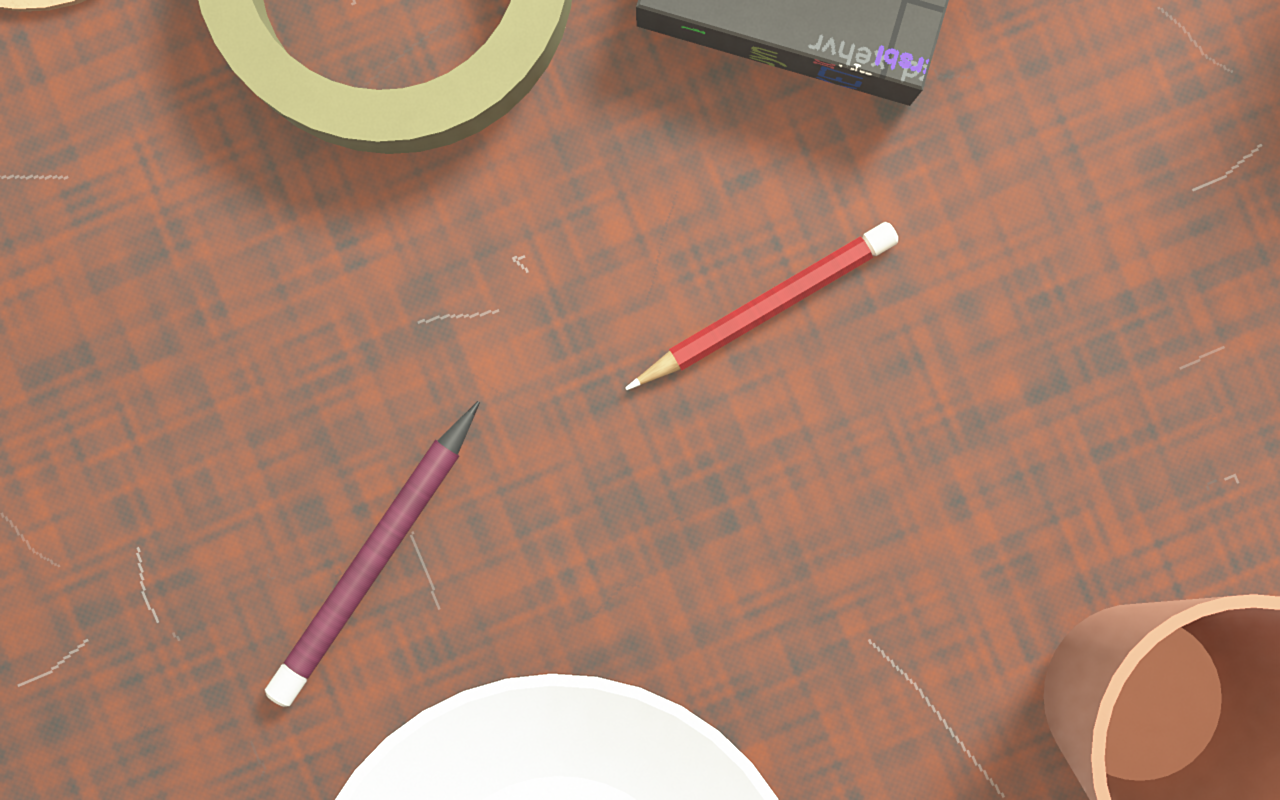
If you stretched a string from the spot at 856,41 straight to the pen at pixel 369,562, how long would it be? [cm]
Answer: 19.8 centimetres
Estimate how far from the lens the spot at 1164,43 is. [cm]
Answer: 56.3 centimetres
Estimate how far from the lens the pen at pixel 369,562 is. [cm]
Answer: 55.2 centimetres
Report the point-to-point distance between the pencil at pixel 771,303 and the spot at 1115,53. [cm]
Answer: 12.3 centimetres
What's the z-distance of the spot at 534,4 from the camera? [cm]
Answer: 53.9 centimetres
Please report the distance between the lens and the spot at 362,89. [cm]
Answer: 53.9 centimetres
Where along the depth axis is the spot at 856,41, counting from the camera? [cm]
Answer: 53.6 centimetres
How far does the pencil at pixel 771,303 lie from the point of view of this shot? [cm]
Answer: 55.5 centimetres
